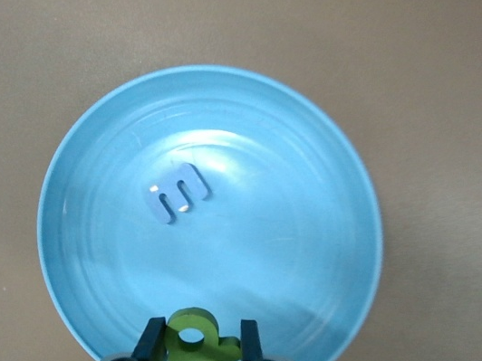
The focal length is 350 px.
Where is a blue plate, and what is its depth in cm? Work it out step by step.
Position in the image: (204, 188)
Endpoints: (40, 202), (380, 231)
Size in the image = √((380 - 40)² + (231 - 202)²) = 341 px
Real size ≈ 19.3 cm
Distance from the camera = focal length × real size / size in the image = 350 × 19.3 / 341 = 19.8 cm
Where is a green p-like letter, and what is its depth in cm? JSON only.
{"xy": [214, 350], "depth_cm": 14.9}
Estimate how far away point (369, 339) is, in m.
0.222
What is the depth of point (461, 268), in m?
0.208
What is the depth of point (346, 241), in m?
0.201
